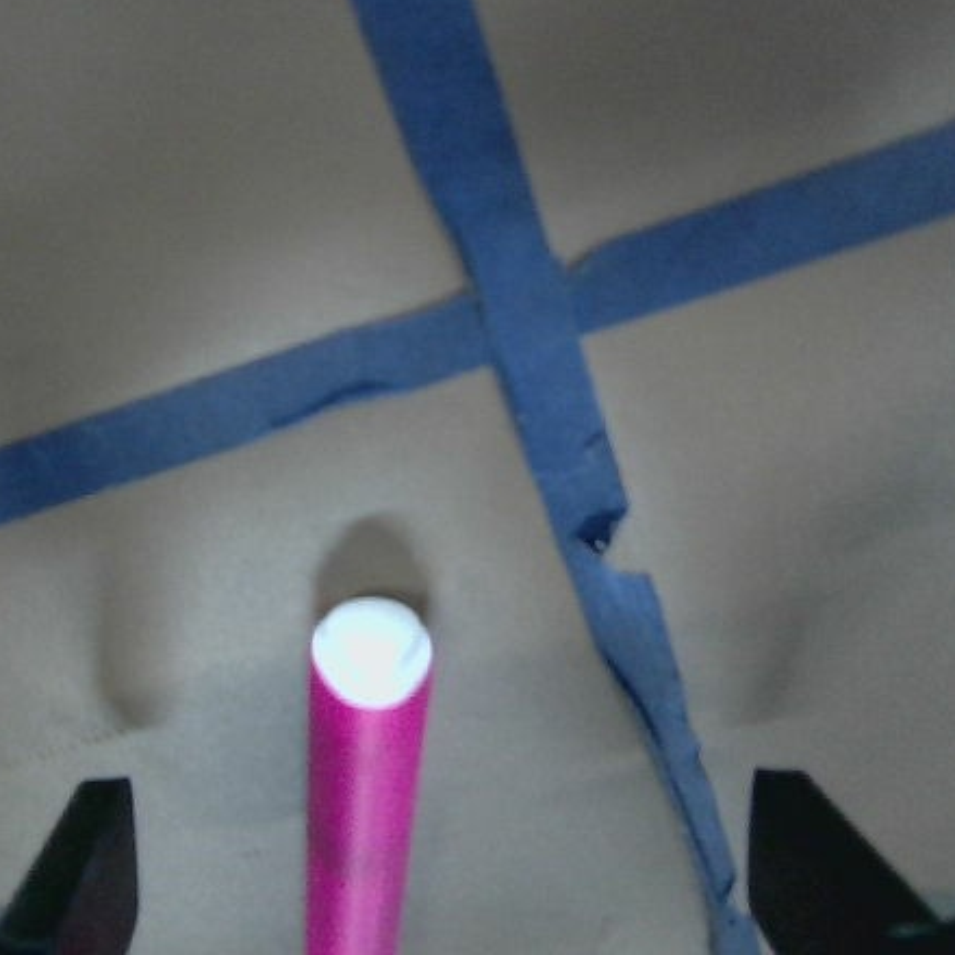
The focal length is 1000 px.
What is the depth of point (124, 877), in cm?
13.9
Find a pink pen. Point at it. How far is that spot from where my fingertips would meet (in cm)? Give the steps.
Where the fingertips would meet: at (438, 804), depth ≈ 16.0 cm
Pink pen: at (370, 650), depth ≈ 12.3 cm
Ahead = object depth - fingertip depth = 12.3 - 16.0 = -3.7 cm
Right of the fingertips ≈ -1.1 cm
Down from the fingertips ≈ -3.3 cm
Straight-line distance = √(ahead² + right² + down²) = √((-3.7)² + (-1.1)² + (-3.3)²) = 5.1 cm
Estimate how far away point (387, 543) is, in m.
0.13
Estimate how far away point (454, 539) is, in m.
0.13
